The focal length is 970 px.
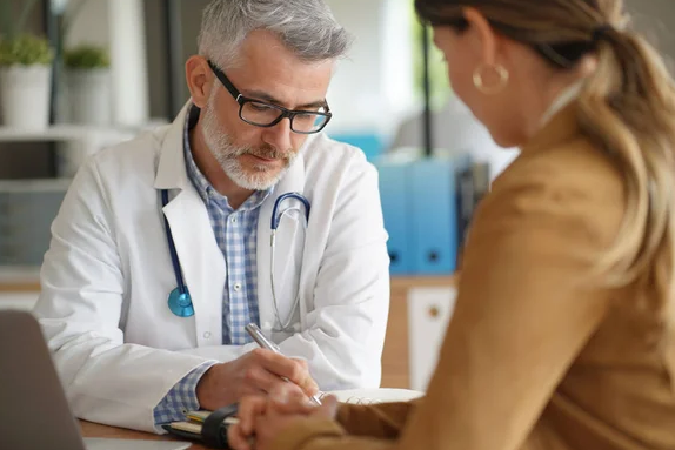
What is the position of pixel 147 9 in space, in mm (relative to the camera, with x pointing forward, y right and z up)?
(4115, -806, 913)

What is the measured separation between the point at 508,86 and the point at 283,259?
3.16ft

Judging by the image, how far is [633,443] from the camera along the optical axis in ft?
2.98

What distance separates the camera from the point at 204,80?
1.92 m

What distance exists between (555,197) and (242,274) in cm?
108

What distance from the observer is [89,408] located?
1.55 meters

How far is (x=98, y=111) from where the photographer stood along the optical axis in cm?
357

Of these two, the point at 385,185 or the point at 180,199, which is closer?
the point at 180,199

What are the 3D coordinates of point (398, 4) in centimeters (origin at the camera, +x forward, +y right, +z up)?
(669, 42, 152)

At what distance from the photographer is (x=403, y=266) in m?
3.25

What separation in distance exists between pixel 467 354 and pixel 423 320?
2410 mm

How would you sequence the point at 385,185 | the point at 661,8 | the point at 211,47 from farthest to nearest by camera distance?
1. the point at 661,8
2. the point at 385,185
3. the point at 211,47

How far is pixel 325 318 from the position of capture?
178 centimetres

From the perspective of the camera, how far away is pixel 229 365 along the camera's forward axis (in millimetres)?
1469

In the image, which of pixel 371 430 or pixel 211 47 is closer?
pixel 371 430

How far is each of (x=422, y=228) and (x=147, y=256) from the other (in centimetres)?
154

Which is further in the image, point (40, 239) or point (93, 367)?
point (40, 239)

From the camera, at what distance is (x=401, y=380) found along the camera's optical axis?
126 inches

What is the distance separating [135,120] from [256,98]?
2429 millimetres

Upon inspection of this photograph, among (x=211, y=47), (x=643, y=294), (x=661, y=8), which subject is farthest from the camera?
(x=661, y=8)

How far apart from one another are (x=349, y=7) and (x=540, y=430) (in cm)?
563

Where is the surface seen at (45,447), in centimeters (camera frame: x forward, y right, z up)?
(111, -33, -25)

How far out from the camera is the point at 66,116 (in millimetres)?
3813
